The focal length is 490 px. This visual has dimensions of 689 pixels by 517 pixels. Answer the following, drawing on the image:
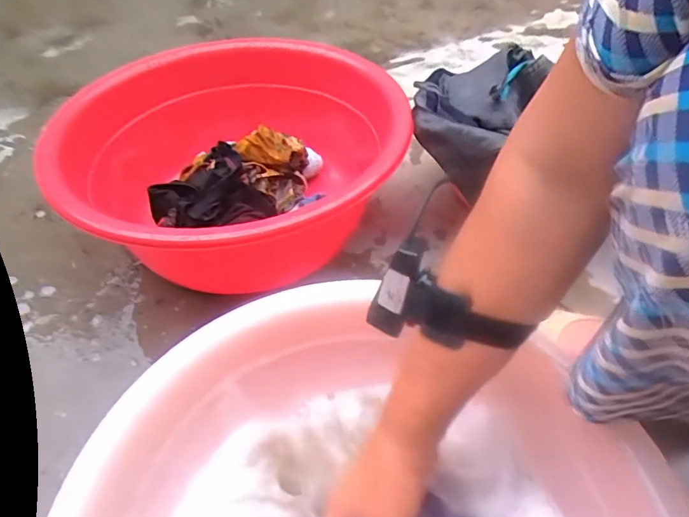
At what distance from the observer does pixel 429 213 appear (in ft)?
2.383

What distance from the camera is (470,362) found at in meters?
0.328

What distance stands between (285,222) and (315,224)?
31 mm

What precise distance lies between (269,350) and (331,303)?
6.9cm

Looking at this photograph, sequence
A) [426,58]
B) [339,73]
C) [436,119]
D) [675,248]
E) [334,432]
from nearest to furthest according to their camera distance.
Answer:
[675,248]
[334,432]
[436,119]
[339,73]
[426,58]

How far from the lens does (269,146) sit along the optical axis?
670 millimetres

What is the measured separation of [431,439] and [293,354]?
15.0 cm

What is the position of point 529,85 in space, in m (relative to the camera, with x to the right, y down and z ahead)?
(0.222, -0.207, 0.585)

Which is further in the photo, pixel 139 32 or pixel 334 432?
pixel 139 32

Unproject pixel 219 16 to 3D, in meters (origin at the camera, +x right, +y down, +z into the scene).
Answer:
(-0.329, -0.637, 1.287)

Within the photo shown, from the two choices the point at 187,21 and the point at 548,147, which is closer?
the point at 548,147

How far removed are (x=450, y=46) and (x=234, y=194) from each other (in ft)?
2.308

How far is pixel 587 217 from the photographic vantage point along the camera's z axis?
0.929 feet

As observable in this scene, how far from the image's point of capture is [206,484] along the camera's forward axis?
0.398 metres

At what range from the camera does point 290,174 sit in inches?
27.65

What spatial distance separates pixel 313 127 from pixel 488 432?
0.578 meters

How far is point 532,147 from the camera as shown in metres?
0.284

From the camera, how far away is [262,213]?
65.7 cm

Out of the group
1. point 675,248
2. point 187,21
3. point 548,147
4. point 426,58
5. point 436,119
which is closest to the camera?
point 675,248

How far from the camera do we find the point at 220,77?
0.771 m

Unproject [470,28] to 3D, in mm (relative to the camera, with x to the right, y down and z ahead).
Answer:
(298, -545, 1159)

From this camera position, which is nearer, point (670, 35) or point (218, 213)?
point (670, 35)

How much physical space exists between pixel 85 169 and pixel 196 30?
727 millimetres
